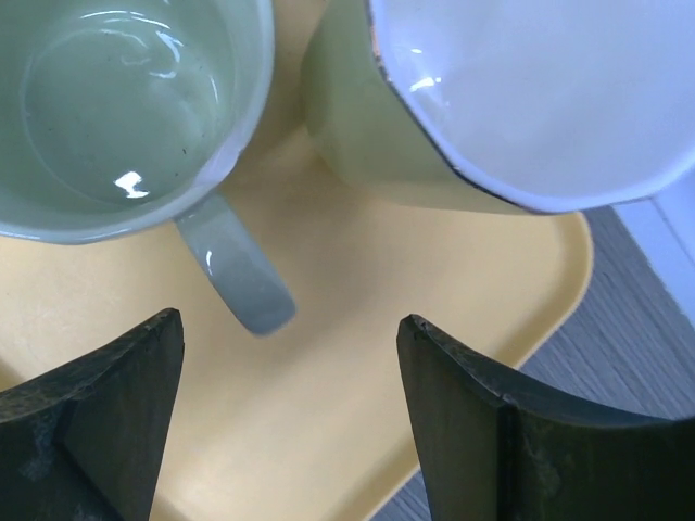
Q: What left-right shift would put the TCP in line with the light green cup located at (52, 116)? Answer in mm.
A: 84 left
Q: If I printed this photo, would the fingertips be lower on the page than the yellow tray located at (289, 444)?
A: no
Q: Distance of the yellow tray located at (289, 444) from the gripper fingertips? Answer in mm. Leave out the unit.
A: 77
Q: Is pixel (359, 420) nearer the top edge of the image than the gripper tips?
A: no
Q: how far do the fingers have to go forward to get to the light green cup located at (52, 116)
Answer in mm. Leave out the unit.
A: 66
